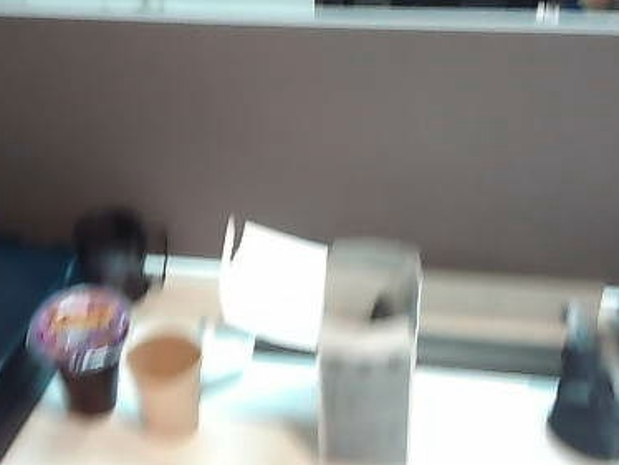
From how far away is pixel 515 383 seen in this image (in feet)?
2.590

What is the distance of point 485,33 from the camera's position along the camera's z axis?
0.683 m

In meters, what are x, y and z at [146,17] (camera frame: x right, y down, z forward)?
(-0.156, -0.207, 0.708)

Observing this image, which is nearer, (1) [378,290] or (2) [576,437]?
(1) [378,290]

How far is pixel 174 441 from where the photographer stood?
0.721 m

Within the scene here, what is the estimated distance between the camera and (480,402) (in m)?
0.768

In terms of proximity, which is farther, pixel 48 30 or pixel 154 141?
pixel 154 141

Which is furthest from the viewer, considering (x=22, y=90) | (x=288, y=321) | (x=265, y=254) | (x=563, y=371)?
(x=22, y=90)

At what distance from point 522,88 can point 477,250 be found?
20.2 cm

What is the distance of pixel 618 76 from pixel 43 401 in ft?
2.086

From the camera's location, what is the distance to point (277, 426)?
2.424 ft

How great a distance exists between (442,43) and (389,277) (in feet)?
0.728

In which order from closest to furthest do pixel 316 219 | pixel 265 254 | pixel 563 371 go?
1. pixel 265 254
2. pixel 563 371
3. pixel 316 219

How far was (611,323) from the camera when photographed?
83.1 cm

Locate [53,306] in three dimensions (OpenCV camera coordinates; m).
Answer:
(-0.241, 0.070, 0.696)

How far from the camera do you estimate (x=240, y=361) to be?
0.797m

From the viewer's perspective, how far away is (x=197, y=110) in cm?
76.4

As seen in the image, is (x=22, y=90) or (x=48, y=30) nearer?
(x=48, y=30)

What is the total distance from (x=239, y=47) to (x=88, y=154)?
0.224 meters

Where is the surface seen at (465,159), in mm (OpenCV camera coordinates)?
(158, -74, 771)

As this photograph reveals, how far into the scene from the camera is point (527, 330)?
85.7 cm

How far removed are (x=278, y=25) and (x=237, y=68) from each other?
6.2cm

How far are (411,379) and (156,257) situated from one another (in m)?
0.405
